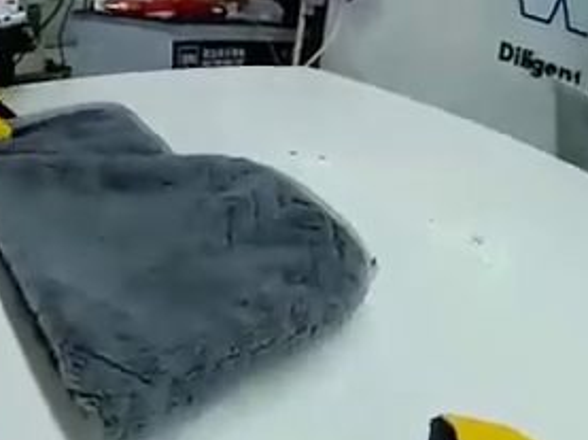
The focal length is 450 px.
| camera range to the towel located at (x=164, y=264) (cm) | 22 |
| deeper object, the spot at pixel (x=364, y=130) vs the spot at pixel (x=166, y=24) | spot at pixel (x=166, y=24) |
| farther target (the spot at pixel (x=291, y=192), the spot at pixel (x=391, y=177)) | spot at pixel (x=391, y=177) |
